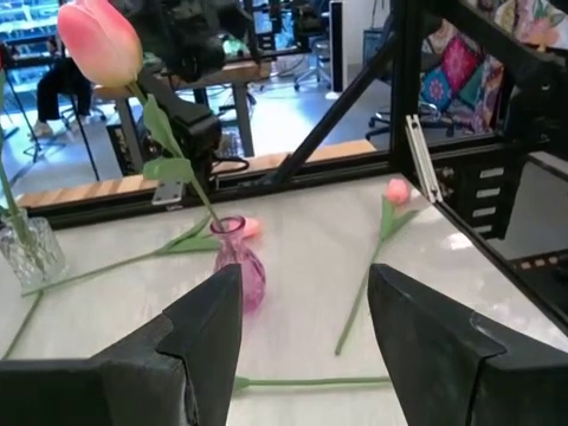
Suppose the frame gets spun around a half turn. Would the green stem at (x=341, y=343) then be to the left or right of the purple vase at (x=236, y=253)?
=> left
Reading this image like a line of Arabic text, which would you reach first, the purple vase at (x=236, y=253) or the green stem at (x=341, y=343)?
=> the green stem
